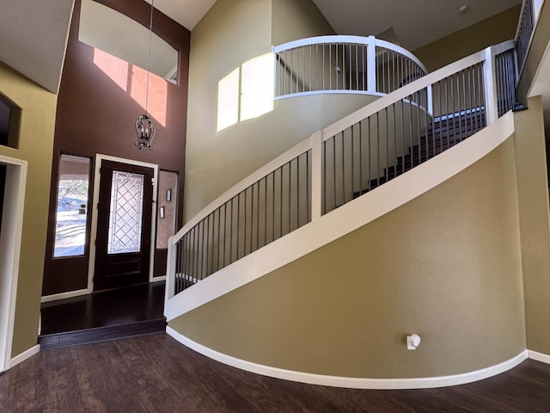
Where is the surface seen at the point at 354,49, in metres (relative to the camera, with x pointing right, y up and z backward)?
(1.80, 3.55, -6.09)

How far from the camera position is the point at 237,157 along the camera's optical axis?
434cm

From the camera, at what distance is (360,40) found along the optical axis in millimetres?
3818

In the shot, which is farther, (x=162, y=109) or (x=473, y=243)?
(x=162, y=109)

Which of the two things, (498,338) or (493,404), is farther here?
(498,338)

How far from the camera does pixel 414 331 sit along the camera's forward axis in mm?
2219

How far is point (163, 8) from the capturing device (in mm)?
5281

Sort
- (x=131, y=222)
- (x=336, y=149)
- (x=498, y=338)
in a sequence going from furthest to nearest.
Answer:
1. (x=131, y=222)
2. (x=336, y=149)
3. (x=498, y=338)

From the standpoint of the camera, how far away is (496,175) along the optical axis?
2557 mm

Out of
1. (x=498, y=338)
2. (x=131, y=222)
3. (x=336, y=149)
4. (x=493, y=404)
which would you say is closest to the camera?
(x=493, y=404)

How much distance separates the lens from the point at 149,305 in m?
3.77

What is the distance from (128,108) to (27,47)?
2.71 metres

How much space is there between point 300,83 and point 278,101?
0.69 m

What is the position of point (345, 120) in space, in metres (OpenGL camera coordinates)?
(0.63, 0.78, -2.43)

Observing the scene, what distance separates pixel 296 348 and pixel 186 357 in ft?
3.86

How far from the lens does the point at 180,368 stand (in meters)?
2.51

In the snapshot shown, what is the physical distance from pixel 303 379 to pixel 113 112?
4855 millimetres

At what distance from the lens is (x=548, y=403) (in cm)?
204

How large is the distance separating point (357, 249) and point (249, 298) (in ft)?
3.58

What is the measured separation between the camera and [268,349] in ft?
7.99

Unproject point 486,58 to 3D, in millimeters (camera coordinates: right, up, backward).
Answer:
(2154, 1507, -2738)

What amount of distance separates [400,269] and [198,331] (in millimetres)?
2134

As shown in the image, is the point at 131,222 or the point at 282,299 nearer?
the point at 282,299
